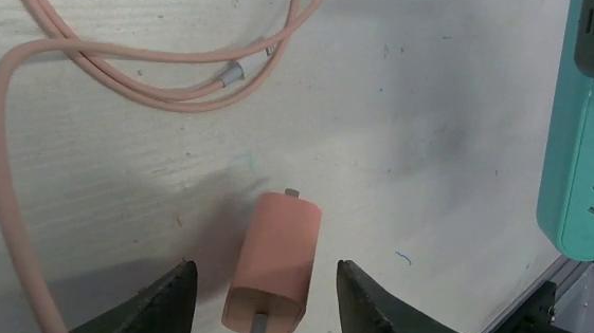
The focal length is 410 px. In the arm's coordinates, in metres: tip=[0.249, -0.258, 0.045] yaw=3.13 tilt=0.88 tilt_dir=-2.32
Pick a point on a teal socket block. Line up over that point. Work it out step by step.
Teal socket block: at (581, 185)
Where the gripper would land: (267, 267)
Offset right in the image ≈ 0.130 m
Offset up in the image ≈ 0.024 m
Image right, in the arm's axes = (cos(yaw), sin(yaw)) = (cos(3.13), sin(3.13)) = (-1.000, 0.012)
Image up, in the arm's axes = (-sin(yaw), cos(yaw)) = (-0.012, -1.000)
Move = offset right · image right + offset up · image up = 0.130 · (-1.000, 0.012) + 0.024 · (-0.012, -1.000) = (-0.130, -0.022) m
New position = tip + move = (0.249, -0.258) + (-0.130, -0.022) = (0.119, -0.280) m
Distance to move = √((-0.130)² + (-0.022)²) = 0.132 m
Lined up before the move (within 0.02 m)? 0.132 ≥ 0.02, so no
